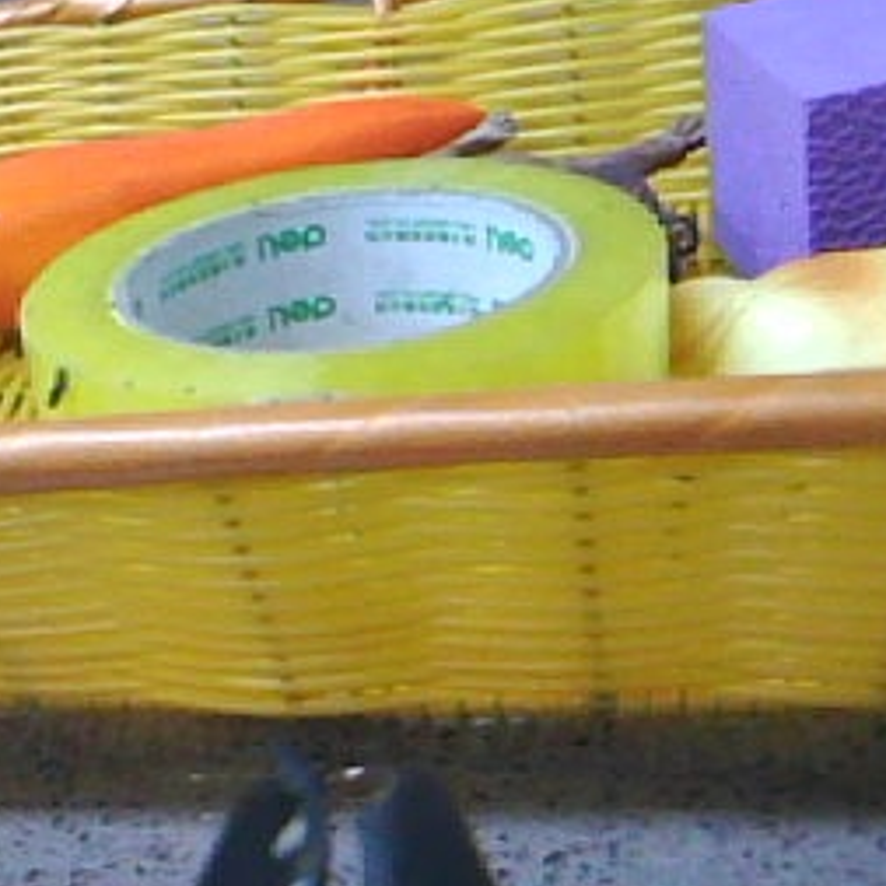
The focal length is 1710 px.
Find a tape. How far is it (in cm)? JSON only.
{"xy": [428, 274], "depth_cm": 33.7}
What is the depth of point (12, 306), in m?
0.41
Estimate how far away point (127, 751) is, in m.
0.28
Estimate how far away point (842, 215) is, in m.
0.34
